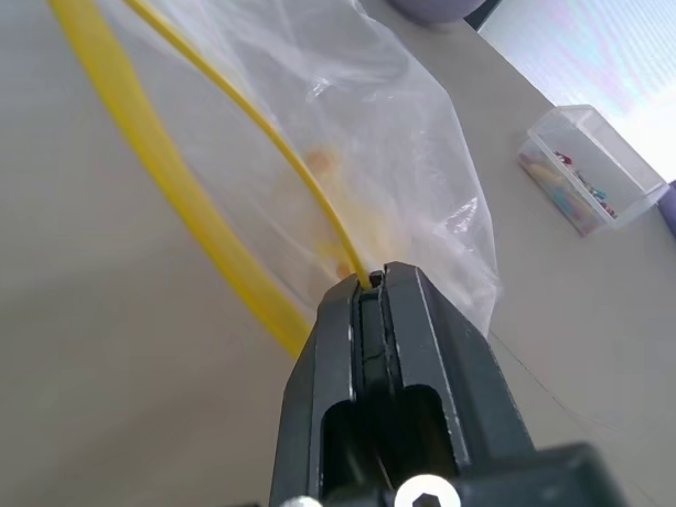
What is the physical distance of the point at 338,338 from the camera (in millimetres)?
72

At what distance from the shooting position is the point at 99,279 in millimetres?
153

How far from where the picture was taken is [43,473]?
0.12 meters

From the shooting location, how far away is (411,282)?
78mm

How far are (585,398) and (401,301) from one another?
26.7 cm

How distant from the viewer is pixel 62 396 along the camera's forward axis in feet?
0.43

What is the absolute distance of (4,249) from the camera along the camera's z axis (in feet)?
0.47

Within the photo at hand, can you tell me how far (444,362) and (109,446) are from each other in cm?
11.7

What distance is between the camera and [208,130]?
140mm

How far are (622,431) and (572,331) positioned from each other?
0.229ft

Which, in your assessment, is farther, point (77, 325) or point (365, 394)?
point (77, 325)

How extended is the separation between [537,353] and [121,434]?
0.785 ft

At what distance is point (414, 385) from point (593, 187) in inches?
16.37

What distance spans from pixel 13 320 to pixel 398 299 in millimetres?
129

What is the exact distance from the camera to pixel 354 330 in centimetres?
7.4

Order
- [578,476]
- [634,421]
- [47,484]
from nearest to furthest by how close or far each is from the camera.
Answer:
1. [578,476]
2. [47,484]
3. [634,421]

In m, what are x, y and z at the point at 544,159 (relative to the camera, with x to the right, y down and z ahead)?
(0.202, -0.092, 0.423)

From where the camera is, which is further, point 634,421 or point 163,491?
point 634,421

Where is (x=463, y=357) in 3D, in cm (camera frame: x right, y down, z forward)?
(1.8, 1.5, 6.3)

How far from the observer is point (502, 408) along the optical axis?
0.06 metres

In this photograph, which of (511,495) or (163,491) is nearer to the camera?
(511,495)

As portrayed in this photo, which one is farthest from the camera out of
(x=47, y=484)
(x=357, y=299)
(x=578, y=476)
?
(x=47, y=484)

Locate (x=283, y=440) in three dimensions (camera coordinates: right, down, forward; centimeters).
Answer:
(-0.8, 2.7, 6.3)
